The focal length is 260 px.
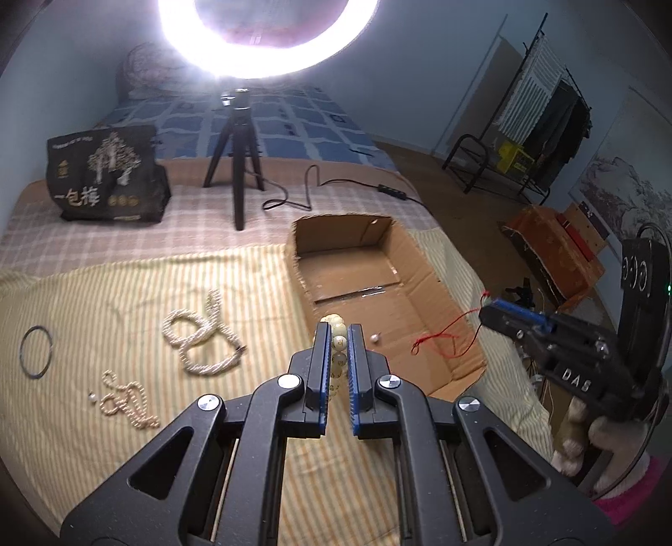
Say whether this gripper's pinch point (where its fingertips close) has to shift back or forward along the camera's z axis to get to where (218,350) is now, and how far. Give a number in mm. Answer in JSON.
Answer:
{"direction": "forward", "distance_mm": 112}

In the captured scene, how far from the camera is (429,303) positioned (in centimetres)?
33.5

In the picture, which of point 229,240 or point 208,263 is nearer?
point 208,263

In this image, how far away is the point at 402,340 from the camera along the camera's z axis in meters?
0.314

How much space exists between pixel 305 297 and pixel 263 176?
31.0 cm

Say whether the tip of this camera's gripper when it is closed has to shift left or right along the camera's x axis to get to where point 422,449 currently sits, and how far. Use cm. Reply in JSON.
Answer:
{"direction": "right", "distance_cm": 2.0}

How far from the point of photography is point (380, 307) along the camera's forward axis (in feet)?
1.116

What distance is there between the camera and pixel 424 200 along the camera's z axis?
1.373 m

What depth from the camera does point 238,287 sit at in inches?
11.64

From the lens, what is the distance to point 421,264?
1.138 feet

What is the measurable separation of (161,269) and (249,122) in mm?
231

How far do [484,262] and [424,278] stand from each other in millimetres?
1041

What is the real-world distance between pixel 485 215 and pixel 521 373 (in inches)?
59.00

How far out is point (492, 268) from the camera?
115.8 centimetres

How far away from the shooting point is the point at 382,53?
1.202 metres

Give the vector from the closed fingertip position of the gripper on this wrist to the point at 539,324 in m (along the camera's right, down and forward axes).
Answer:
(0.144, 0.007, 0.009)

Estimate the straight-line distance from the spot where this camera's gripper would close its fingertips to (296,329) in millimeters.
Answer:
166

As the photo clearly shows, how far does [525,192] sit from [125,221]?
351.4cm

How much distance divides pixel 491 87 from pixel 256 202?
88.44 inches

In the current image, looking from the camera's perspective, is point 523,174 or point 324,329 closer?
point 324,329

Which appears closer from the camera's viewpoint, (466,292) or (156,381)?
(156,381)

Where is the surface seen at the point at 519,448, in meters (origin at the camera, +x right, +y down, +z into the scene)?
(0.046, 0.046, 0.040)

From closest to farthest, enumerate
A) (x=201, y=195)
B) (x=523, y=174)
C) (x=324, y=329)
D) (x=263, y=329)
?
(x=324, y=329)
(x=263, y=329)
(x=201, y=195)
(x=523, y=174)

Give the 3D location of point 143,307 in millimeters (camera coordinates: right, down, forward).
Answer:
(-222, 48, 235)

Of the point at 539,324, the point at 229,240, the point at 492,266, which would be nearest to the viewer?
the point at 539,324

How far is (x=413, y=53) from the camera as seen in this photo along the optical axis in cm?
122.7

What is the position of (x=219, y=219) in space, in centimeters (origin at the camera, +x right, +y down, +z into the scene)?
(-17.8, -7.0, 36.1)
